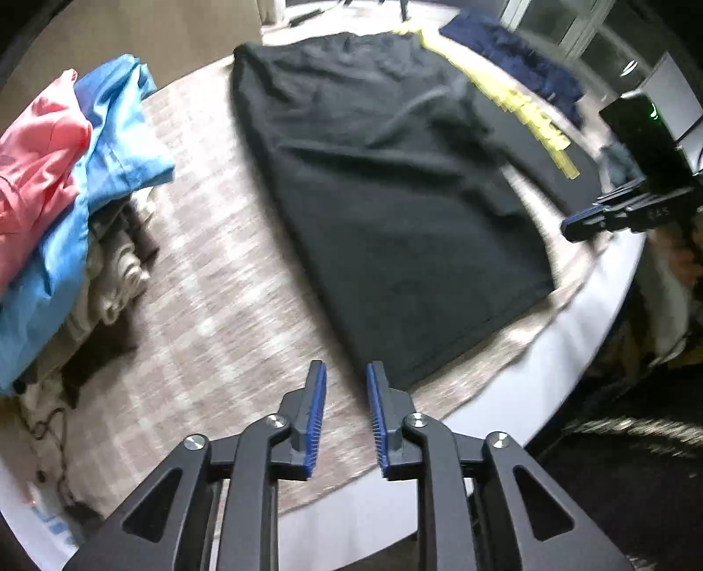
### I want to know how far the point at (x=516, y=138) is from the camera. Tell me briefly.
Approximately 255 mm.

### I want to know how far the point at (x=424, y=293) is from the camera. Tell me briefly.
Approximately 203 mm.

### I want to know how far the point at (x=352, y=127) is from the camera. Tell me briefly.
Approximately 232 mm.

